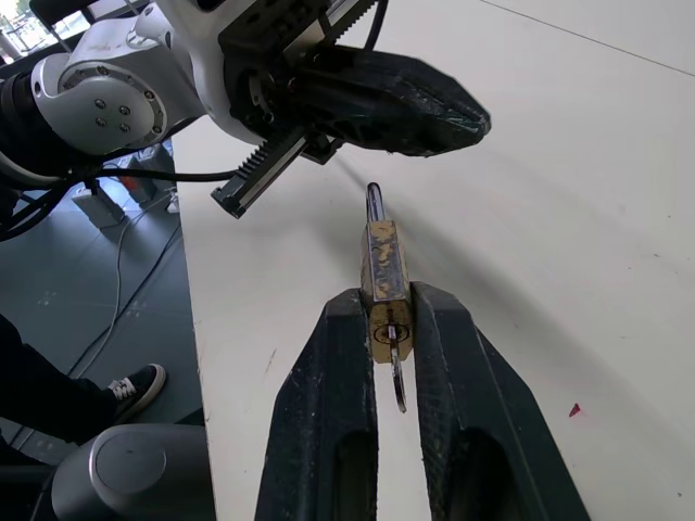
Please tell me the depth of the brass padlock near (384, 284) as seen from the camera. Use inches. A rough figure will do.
4 in.
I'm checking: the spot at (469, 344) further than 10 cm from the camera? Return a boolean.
False
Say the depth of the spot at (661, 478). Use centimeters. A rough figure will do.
15 cm.
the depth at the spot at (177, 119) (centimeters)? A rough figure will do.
23 cm.
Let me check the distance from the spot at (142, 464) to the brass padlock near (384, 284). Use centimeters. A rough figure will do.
34 cm.
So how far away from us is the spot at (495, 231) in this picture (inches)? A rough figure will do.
10 in.
